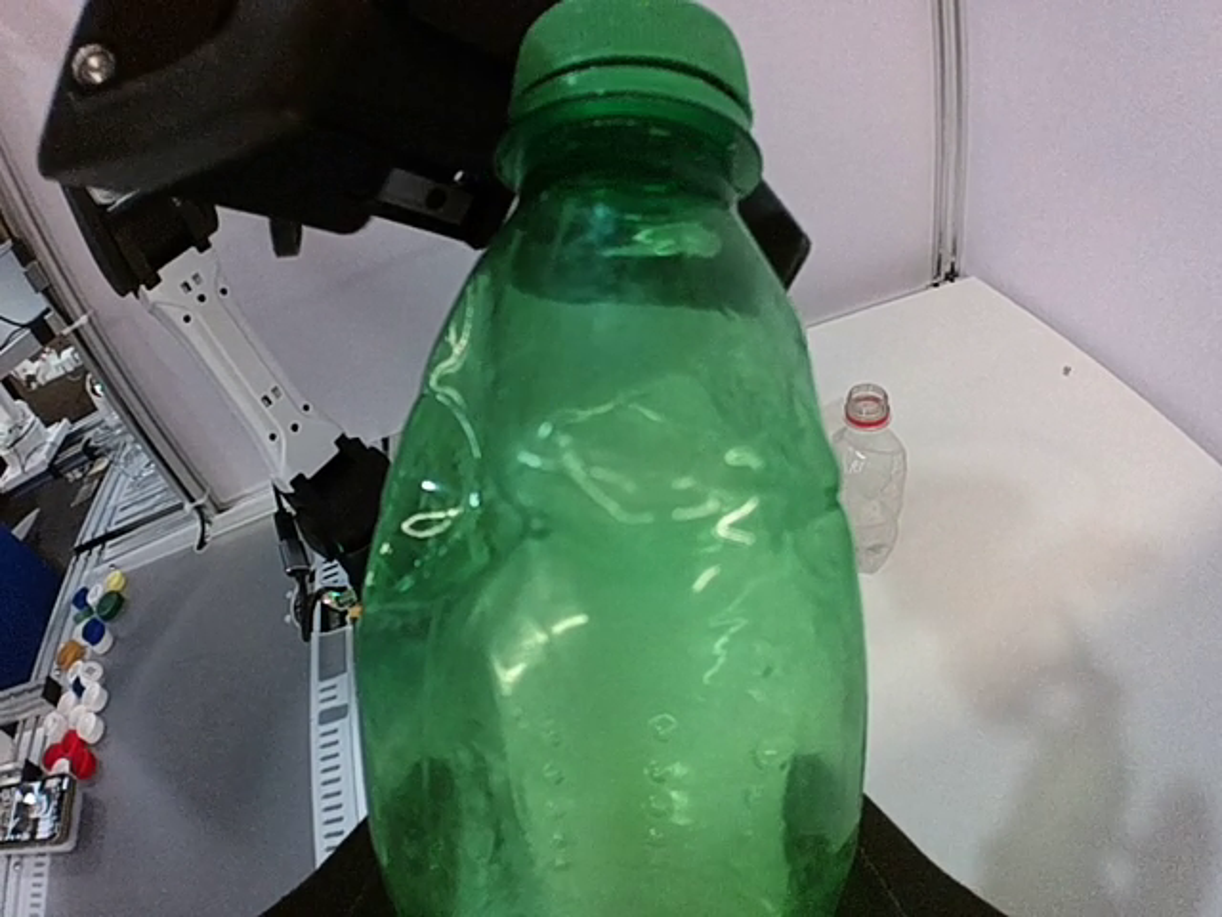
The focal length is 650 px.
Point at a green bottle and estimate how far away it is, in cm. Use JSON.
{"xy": [613, 654], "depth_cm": 5.2}
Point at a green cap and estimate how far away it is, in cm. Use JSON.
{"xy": [592, 48], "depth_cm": 6.1}
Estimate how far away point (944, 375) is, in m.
0.624
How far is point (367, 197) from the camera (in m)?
0.123
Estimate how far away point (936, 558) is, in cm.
46.7
